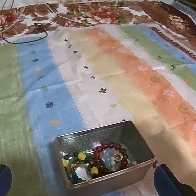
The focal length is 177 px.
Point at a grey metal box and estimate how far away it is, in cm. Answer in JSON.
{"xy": [109, 182], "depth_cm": 24.5}
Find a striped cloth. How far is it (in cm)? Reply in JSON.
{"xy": [10, 112], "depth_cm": 40.1}
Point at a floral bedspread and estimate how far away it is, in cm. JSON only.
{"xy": [108, 14], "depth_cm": 87.9}
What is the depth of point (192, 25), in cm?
93.7
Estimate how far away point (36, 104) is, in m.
0.424
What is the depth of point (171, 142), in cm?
35.0
